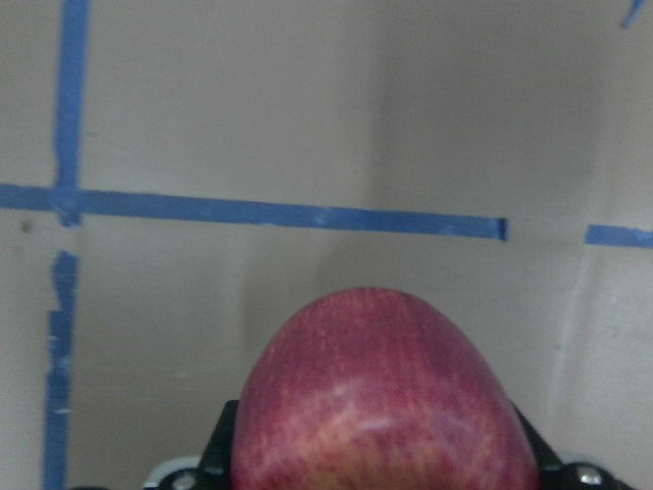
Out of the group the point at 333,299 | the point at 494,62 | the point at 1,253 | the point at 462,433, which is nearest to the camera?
the point at 462,433

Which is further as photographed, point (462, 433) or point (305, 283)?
point (305, 283)

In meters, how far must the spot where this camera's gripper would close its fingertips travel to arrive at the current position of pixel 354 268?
0.073

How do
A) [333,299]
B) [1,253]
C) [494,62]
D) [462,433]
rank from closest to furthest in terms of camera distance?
[462,433]
[333,299]
[1,253]
[494,62]

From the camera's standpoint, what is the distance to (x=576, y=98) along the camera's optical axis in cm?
22.1

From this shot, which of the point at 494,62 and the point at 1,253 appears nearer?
the point at 1,253

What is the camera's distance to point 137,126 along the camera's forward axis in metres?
0.191

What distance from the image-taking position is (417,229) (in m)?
0.218

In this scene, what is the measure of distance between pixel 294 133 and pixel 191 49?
52mm

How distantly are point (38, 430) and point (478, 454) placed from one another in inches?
7.30

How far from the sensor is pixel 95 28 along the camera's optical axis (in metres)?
0.183

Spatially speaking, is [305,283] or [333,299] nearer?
[333,299]

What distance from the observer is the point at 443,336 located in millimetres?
137

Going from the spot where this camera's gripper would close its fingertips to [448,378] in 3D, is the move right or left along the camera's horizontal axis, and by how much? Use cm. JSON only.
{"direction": "right", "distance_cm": 1.8}

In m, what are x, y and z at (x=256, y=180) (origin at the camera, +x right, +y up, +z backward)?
(-0.031, 0.028, -0.202)

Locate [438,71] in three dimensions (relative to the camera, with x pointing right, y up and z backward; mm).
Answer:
(48, 77, -208)

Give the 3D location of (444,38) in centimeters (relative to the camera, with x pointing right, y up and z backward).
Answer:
(5.0, 9.1, -20.6)

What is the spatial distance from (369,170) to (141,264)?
106 mm

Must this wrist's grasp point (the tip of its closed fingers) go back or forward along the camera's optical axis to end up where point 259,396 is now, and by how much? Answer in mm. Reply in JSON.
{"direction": "back", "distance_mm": 31}

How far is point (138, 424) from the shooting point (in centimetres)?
21.0

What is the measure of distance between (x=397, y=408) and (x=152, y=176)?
0.138 m

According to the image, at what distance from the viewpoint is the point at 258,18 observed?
192 mm

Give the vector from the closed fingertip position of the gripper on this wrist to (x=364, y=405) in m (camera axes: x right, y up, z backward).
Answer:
(-0.004, 0.019, 0.044)

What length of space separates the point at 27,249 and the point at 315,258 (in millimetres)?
118

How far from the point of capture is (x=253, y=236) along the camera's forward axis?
20.5cm

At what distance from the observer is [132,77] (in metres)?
0.188

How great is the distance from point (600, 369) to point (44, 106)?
0.287 m
